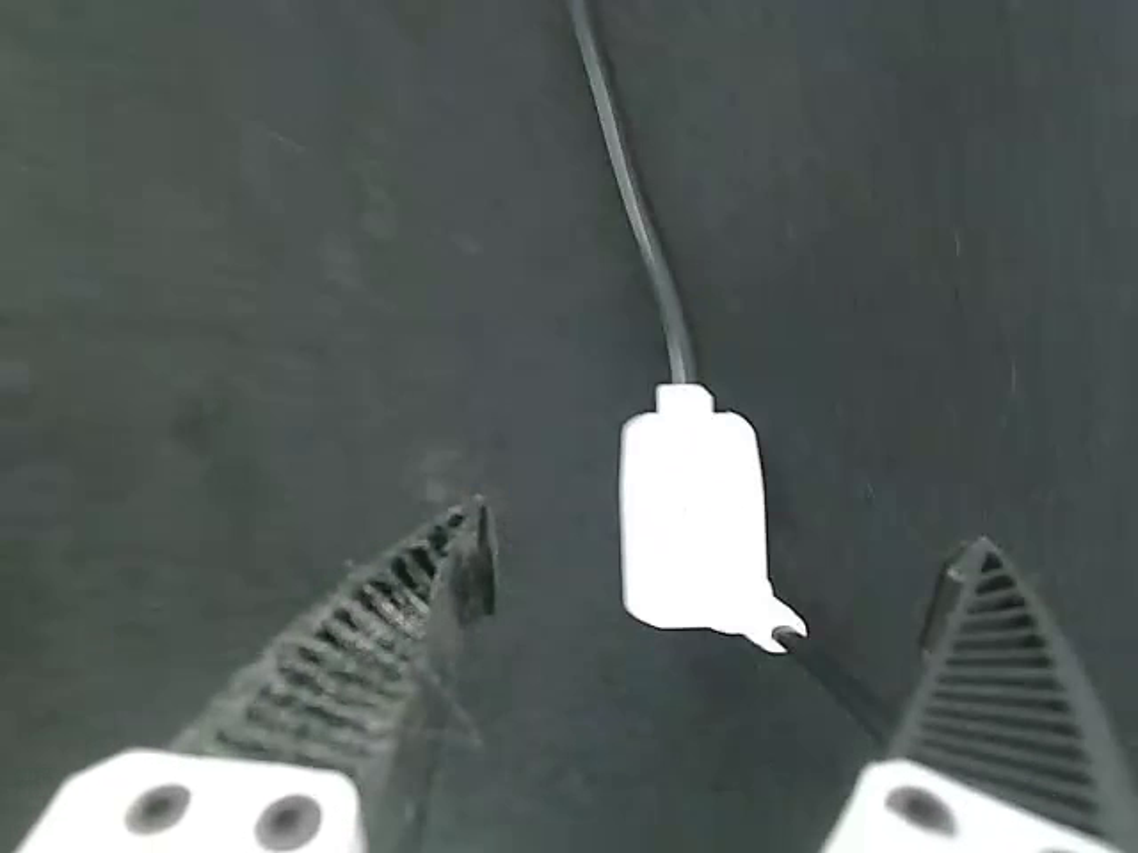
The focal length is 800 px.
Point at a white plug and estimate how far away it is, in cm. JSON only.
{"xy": [694, 498], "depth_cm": 19.5}
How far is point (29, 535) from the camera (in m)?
0.188
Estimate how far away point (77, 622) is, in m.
0.188
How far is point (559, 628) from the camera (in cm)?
19.9
